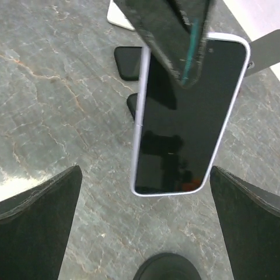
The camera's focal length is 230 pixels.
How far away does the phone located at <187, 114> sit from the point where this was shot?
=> 6.9 inches, roughly.
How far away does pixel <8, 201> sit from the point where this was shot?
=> 3.6 inches, roughly.
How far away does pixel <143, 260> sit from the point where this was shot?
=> 13.0 inches, roughly.
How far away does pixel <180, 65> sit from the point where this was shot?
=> 5.7 inches, roughly.
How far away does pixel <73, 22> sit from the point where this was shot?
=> 17.6 inches, roughly.
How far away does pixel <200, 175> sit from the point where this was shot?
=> 8.3 inches, roughly.
